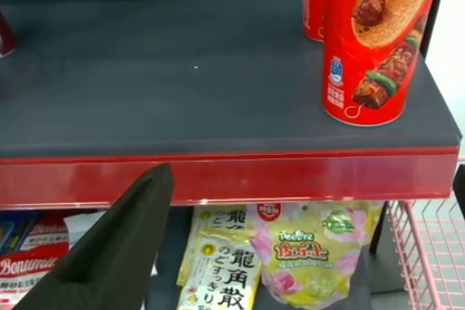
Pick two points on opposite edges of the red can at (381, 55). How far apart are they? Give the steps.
Physical size ≈ 6.4 cm
Endpoints: (323, 49), (417, 59)
Size in the image = √((417 − 323)² + (59 − 49)²) = 95 px
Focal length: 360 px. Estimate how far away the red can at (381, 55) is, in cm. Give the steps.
Distance = focal length × physical size / size in the image = 360 × 6.4 / 95 = 24.3 cm
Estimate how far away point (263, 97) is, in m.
0.307
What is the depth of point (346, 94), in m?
0.264
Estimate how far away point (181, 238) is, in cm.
69.5
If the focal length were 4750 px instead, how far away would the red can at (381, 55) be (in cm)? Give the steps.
Distance = focal length × physical size / size in the image = 4750 × 6.4 / 95 = 320.0 cm
